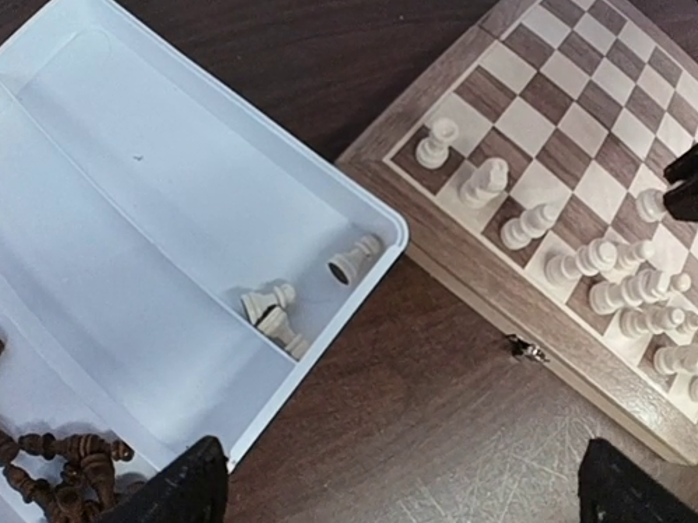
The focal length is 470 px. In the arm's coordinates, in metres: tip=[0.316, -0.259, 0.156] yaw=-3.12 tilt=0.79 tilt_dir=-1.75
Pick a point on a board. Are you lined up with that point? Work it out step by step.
Board: pixel (565, 86)
Where the gripper would land if lowered straight down: (350, 421)
Error right in the image ≈ 0.129 m
Error up in the image ≈ 0.201 m
Image right, in the arm's axes = (cos(yaw), sin(yaw)) = (cos(-3.12), sin(-3.12)) = (-1.000, -0.022)
Image up, in the arm's axes = (-sin(yaw), cos(yaw)) = (0.022, -1.000)
Move = error right · image right + error up · image up = 0.129 · (-1.000, -0.022) + 0.201 · (0.022, -1.000) = (-0.125, -0.204) m
New position = tip + move = (0.316, -0.259) + (-0.125, -0.204) = (0.191, -0.463) m
Length of the move = √((-0.125)² + (-0.204)²) = 0.239 m
Lined up (within 0.02 m)? 0.239 ≥ 0.02, so no
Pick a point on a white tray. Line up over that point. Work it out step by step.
White tray: pixel (122, 196)
Where the gripper would land if lowered straight down: (350, 421)
Error right in the image ≈ -0.135 m
Error up in the image ≈ 0.111 m
Image right, in the arm's axes = (cos(yaw), sin(yaw)) = (cos(-3.12), sin(-3.12)) = (-1.000, -0.022)
Image up, in the arm's axes = (-sin(yaw), cos(yaw)) = (0.022, -1.000)
Move = error right · image right + error up · image up = -0.135 · (-1.000, -0.022) + 0.111 · (0.022, -1.000) = (0.137, -0.108) m
New position = tip + move = (0.316, -0.259) + (0.137, -0.108) = (0.453, -0.367) m
Length of the move = √(0.137² + (-0.108)²) = 0.174 m
Lined up before the move (within 0.02 m)? 0.174 ≥ 0.02, so no
